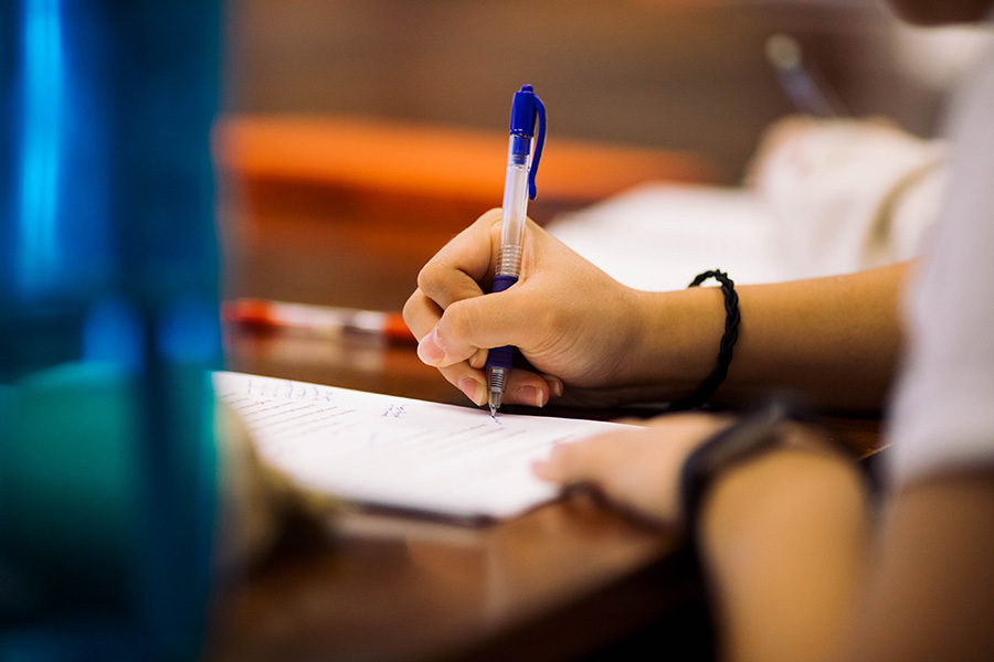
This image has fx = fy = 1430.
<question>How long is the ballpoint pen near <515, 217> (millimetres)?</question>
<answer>Roughly 132mm.</answer>
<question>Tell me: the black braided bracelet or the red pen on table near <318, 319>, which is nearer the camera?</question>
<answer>The black braided bracelet sits closer.</answer>
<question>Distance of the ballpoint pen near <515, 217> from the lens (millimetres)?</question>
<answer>575mm or so.</answer>
